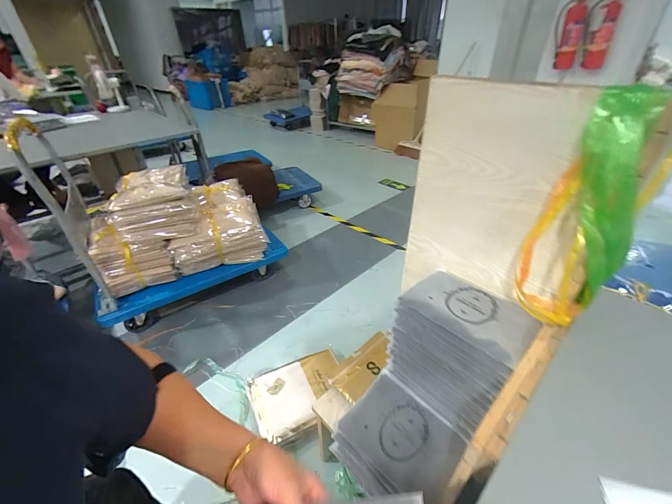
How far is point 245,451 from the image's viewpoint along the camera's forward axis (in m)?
0.347

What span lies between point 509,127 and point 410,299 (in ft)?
1.083

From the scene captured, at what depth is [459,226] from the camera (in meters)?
0.624

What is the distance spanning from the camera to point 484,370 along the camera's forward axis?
1.641 feet

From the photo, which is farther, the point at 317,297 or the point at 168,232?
the point at 317,297

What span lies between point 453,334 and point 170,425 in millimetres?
433

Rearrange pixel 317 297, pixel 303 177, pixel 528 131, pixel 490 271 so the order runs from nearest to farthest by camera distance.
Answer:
pixel 528 131 → pixel 490 271 → pixel 317 297 → pixel 303 177

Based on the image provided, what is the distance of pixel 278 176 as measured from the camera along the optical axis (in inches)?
91.77

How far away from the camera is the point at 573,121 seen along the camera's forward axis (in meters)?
0.417

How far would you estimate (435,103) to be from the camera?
21.11 inches

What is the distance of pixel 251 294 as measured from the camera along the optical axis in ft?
5.024

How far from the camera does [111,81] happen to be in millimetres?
1726

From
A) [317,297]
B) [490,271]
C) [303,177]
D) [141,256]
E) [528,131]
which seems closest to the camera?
[528,131]

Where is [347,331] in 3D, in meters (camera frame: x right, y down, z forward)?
(0.051, 0.364, 1.392)

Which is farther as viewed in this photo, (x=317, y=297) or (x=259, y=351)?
(x=317, y=297)

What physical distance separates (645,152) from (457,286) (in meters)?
0.344

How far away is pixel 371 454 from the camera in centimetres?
58.7

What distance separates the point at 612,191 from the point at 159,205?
1.278 metres

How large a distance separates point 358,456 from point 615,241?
1.853 feet

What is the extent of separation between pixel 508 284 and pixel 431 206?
0.214 metres

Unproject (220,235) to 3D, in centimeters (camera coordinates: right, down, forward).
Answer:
(-50.1, -7.3, 132.0)

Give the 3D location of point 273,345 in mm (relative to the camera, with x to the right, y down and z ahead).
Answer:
(-271, 406, 1317)
